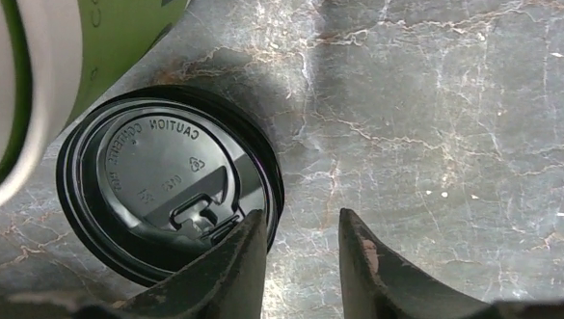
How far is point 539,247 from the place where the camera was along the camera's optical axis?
0.640 ft

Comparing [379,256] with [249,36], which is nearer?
[379,256]

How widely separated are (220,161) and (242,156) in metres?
0.011

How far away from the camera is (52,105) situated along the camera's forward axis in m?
0.087

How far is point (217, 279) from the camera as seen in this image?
0.086 meters

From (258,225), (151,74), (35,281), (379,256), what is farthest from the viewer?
(35,281)

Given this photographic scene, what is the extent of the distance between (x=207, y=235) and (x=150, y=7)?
0.109 m

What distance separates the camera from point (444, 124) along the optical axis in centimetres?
17.3

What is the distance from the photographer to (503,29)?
0.496ft

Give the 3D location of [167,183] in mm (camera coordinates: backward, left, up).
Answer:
(-188, 50, -11)

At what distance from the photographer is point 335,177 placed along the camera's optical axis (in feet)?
0.640

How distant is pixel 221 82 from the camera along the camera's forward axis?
0.181 metres

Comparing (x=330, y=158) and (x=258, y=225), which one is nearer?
(x=258, y=225)

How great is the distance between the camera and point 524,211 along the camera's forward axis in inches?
7.36

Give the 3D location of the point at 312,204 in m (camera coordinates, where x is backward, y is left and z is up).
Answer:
(-0.205, -0.015, -0.022)

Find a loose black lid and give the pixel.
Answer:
[161, 179]

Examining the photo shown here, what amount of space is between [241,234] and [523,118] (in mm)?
127
